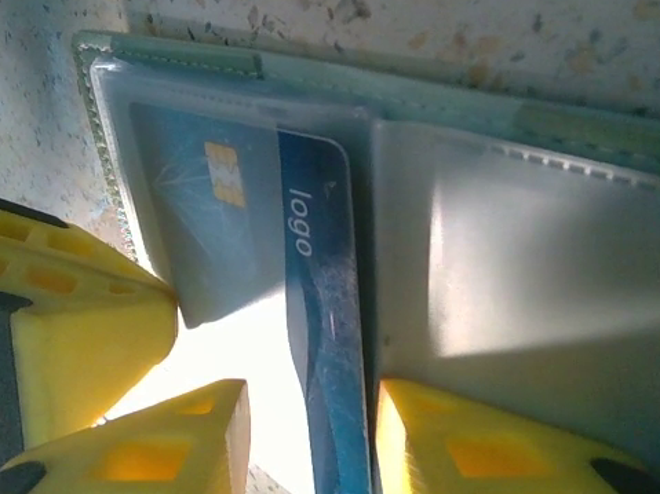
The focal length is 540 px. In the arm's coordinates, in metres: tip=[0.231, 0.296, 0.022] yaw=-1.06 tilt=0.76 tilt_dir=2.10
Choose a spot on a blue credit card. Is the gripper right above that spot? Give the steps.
Blue credit card: pixel (250, 198)
Going straight down, the gripper lands at: (330, 390)
Error right in the picture: about -0.017 m
Error up in the picture: about 0.033 m
Picture right, in the arm's axes = (cos(yaw), sin(yaw)) = (cos(-1.06), sin(-1.06)) = (0.489, -0.872)
Picture up, in the arm's axes = (-sin(yaw), cos(yaw)) = (0.872, 0.489)
Move = error right * picture right + error up * picture up = -0.017 * (0.489, -0.872) + 0.033 * (0.872, 0.489) = (0.020, 0.031) m
New position = tip + move = (0.231, 0.296) + (0.020, 0.031) = (0.251, 0.327) m
Length of the move = sqrt(0.020^2 + 0.031^2) = 0.037 m
Lined up (within 0.02 m)? 0.037 >= 0.02, so no
